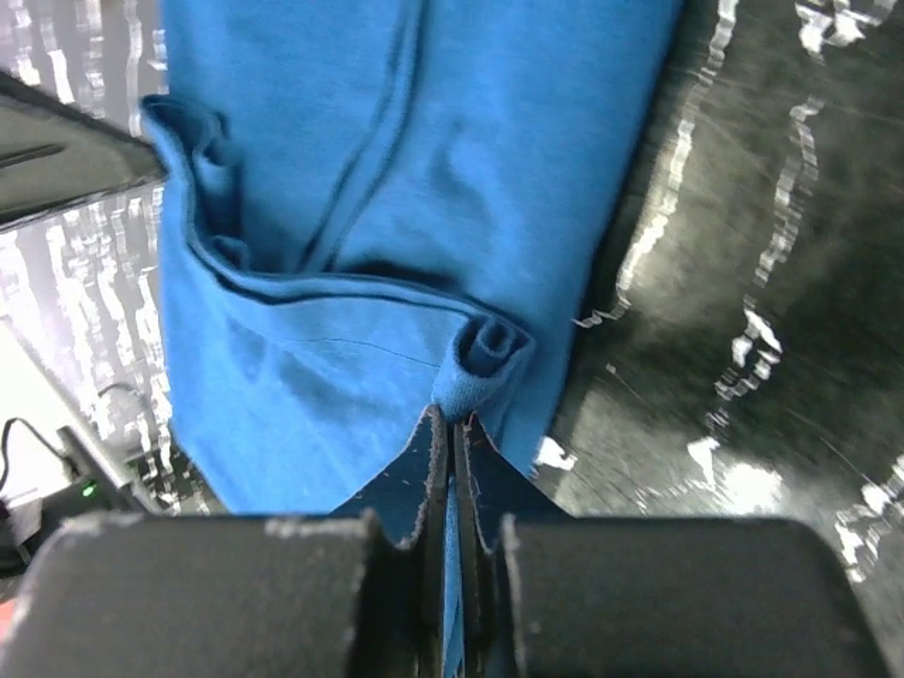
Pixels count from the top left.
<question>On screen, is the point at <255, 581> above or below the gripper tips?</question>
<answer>below</answer>
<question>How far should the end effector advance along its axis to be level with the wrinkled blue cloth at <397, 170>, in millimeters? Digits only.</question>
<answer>58</answer>
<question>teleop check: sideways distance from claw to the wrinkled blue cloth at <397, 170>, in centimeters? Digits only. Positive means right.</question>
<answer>-1.5</answer>
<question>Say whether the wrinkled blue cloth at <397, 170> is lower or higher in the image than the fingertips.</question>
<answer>higher</answer>
